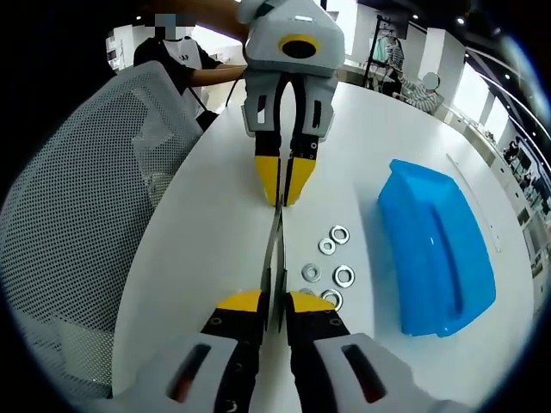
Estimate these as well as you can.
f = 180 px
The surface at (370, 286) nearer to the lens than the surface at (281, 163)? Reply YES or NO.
YES
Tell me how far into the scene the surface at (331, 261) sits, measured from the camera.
0.143 metres
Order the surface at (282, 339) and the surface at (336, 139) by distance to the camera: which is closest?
The surface at (282, 339)
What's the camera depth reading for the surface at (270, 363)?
0.092 metres
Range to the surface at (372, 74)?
1.407 metres
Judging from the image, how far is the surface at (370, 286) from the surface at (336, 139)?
0.221 metres
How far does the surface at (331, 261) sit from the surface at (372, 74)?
2.260 metres
